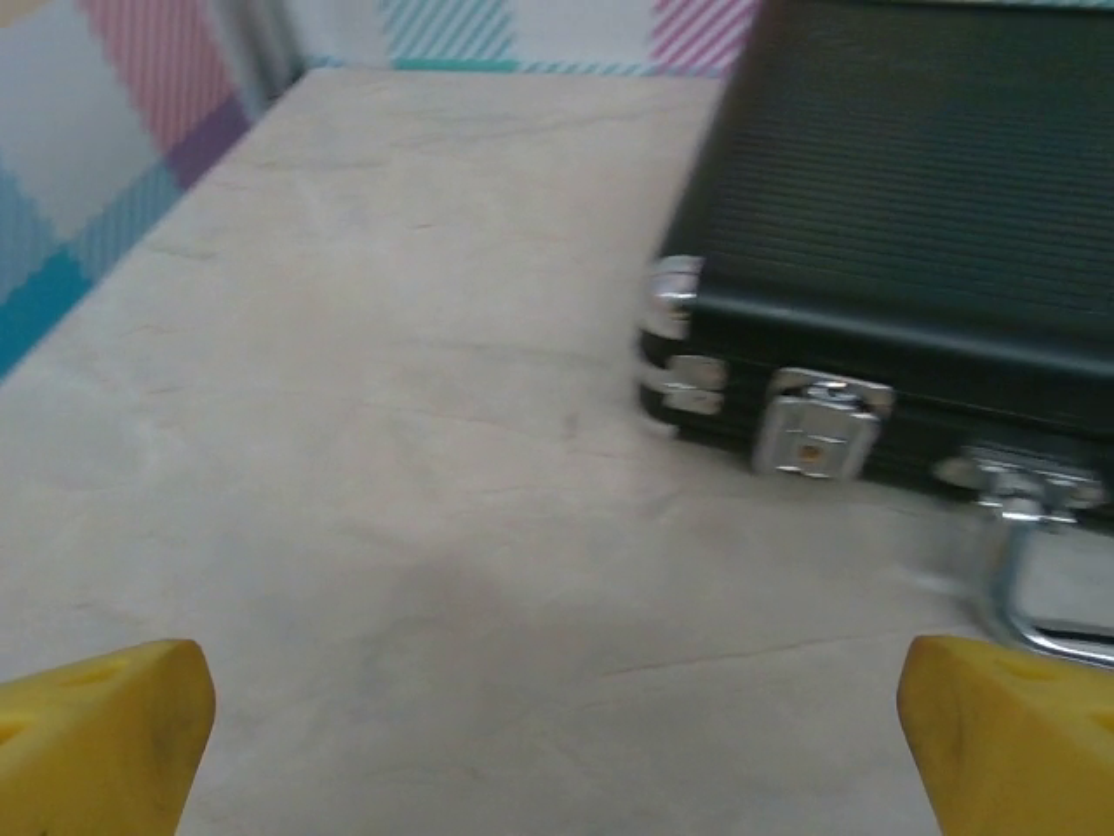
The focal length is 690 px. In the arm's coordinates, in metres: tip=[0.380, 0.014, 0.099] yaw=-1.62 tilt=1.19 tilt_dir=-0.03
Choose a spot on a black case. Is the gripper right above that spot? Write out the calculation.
Black case: pixel (895, 213)
Going straight down, the gripper lands at: (569, 820)
Offset right in the picture ≈ 0.094 m
Offset up in the picture ≈ 0.128 m
Picture right, in the arm's axes = (cos(yaw), sin(yaw)) = (cos(-1.62), sin(-1.62)) = (-0.049, -0.999)
Picture up, in the arm's axes = (-sin(yaw), cos(yaw)) = (0.999, -0.049)
Move = offset right × picture right + offset up × picture up = 0.094 × (-0.049, -0.999) + 0.128 × (0.999, -0.049) = (0.123, -0.100) m
New position = tip + move = (0.380, 0.014) + (0.123, -0.100) = (0.503, -0.086) m
Distance to move = √(0.123² + (-0.100)²) = 0.159 m
Lined up (within 0.02 m)? 0.159 ≥ 0.02, so no
